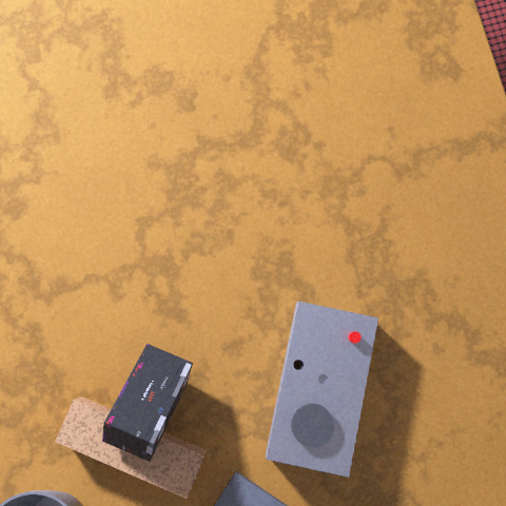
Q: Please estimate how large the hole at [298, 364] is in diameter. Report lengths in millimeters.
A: 9 millimetres
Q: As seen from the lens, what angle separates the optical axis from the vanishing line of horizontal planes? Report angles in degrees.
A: 82 degrees
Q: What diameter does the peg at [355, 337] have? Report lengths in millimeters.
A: 10 millimetres
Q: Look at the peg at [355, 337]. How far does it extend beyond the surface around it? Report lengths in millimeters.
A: 9 millimetres
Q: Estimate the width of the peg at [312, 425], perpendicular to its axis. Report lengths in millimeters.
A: 36 millimetres
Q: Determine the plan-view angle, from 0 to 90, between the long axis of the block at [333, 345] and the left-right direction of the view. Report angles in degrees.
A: 78 degrees
